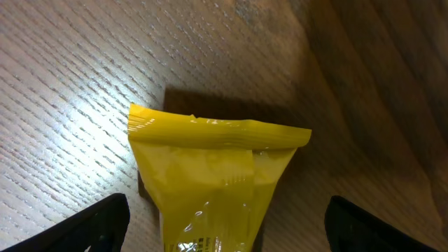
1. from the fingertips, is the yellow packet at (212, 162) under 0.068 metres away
yes
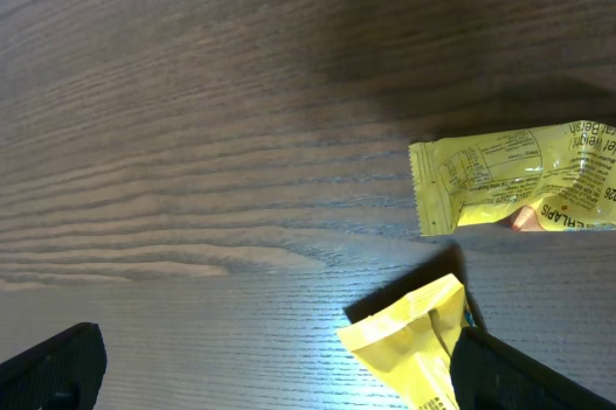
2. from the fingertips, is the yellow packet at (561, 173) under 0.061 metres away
no
